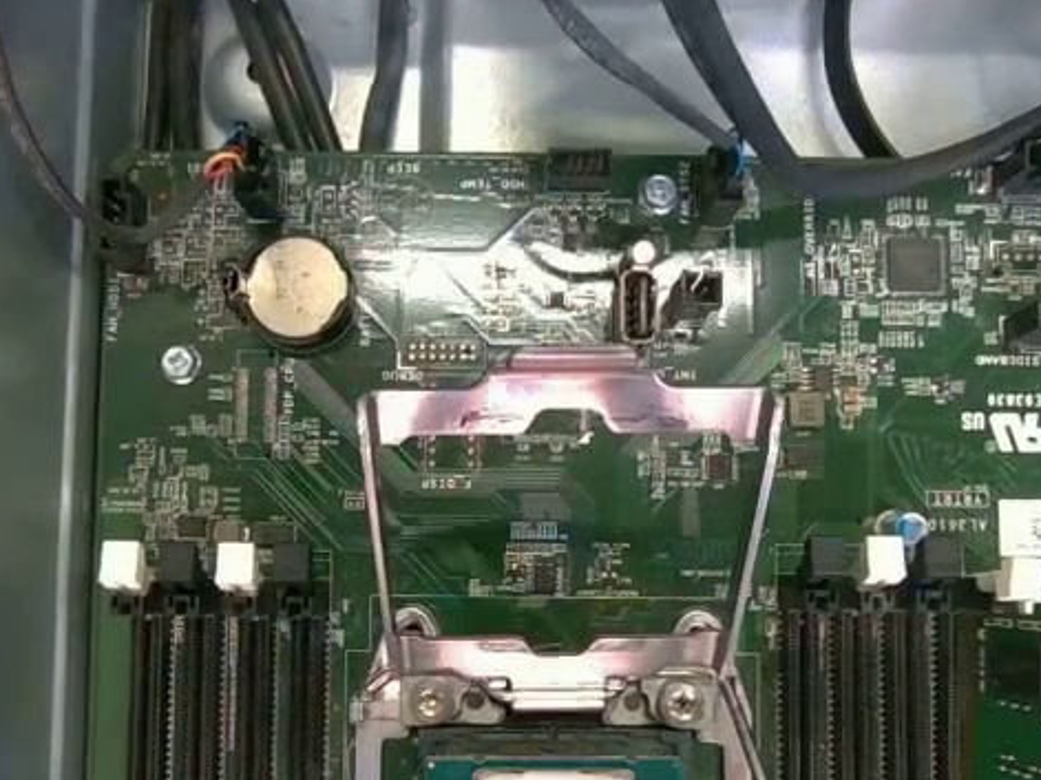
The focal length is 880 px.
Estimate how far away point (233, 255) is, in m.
0.175
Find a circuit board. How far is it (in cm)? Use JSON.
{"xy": [907, 336], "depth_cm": 17.4}
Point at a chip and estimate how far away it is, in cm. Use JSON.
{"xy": [911, 255], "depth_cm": 17.5}
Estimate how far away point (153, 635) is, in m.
0.167
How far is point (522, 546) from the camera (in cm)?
17.1
